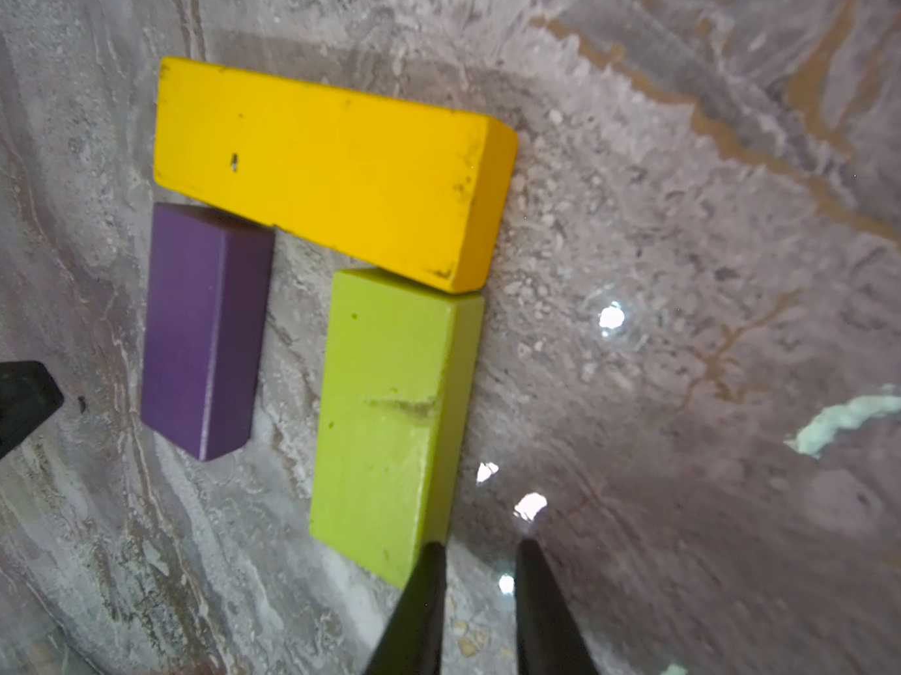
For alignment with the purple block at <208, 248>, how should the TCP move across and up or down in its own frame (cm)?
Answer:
To center the purple block at <208, 248> on the tool axis, the gripper moves 7 centimeters left and 5 centimeters up.
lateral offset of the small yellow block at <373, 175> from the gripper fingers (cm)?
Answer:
Looks like 2 centimeters left.
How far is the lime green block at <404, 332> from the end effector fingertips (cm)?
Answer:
Approximately 5 centimeters.
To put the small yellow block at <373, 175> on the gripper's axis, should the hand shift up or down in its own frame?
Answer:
For pointing at the small yellow block at <373, 175>, the required vertical shift in the gripper's own frame is up.
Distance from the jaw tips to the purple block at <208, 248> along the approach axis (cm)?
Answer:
Approximately 4 centimeters.
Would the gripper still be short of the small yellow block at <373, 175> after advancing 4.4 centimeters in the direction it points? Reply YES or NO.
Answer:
NO
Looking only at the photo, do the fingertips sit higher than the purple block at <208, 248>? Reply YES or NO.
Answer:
NO.
